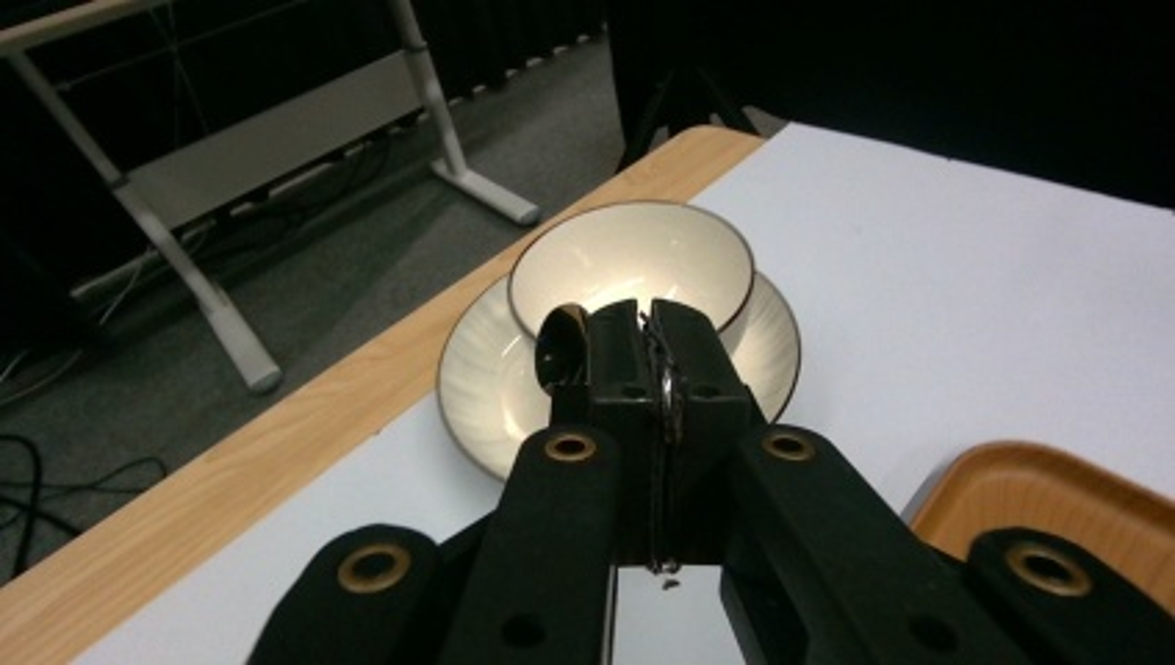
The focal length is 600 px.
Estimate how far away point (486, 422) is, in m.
0.295
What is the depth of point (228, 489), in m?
0.341
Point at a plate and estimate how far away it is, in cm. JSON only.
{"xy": [494, 403], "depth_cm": 30.7}
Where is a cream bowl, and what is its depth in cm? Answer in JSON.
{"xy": [641, 250], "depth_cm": 31.7}
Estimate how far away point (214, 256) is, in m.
1.686
